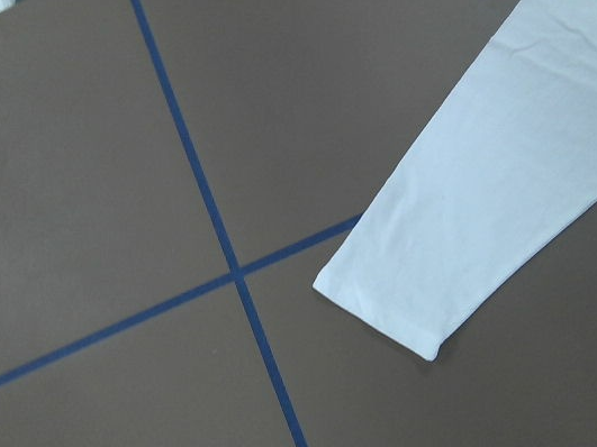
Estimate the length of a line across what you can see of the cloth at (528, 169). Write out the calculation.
Real size ≈ 16.5 cm
Edges: (443, 104), (583, 212)
Apparent size = sqrt((583 - 443)^2 + (212 - 104)^2) = 177 px
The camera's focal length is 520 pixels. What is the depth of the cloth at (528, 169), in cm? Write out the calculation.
Depth = focal length * real size / apparent size = 520 * 16.5 / 177 = 48.5 cm
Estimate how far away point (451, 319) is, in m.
0.471
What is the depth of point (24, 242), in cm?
54.3
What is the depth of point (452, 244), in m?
0.483
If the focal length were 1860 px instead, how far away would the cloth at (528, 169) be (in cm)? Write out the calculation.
Depth = focal length * real size / apparent size = 1860 * 16.5 / 177 = 173.4 cm
